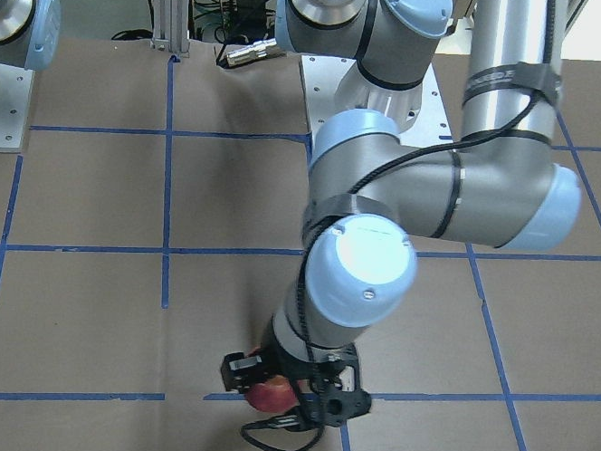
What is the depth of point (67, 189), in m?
1.026
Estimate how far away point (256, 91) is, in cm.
114.6
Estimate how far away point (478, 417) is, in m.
0.861
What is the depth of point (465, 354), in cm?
90.5
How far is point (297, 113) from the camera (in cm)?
113.3
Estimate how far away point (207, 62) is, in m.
1.177
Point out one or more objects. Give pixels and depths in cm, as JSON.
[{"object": "silver cylindrical connector", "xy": [258, 50], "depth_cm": 117.4}, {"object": "black power adapter", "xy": [246, 10], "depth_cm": 221.9}]
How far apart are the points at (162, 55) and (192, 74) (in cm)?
6.8
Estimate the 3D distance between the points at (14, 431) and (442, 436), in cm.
56.8
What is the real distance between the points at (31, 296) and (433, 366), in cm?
58.9
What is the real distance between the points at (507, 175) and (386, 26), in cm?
52.7
